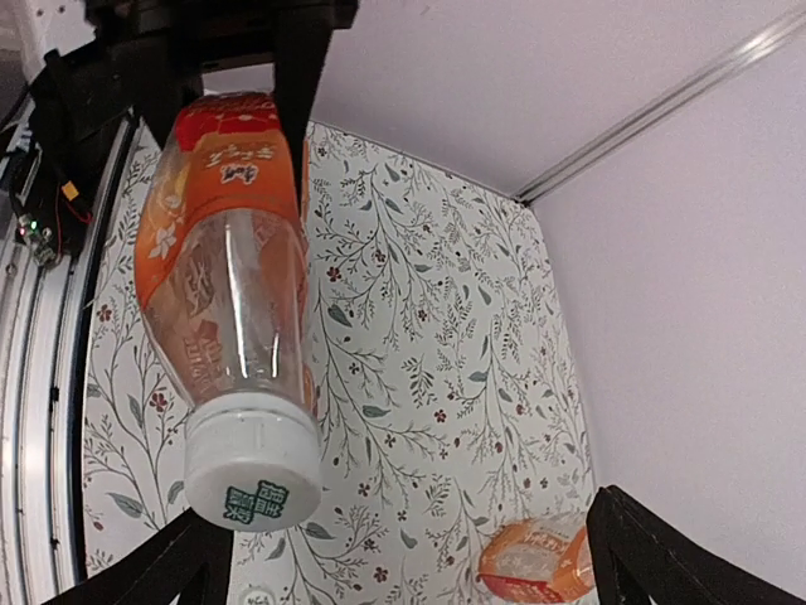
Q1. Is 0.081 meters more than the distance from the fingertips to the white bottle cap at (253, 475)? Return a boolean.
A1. True

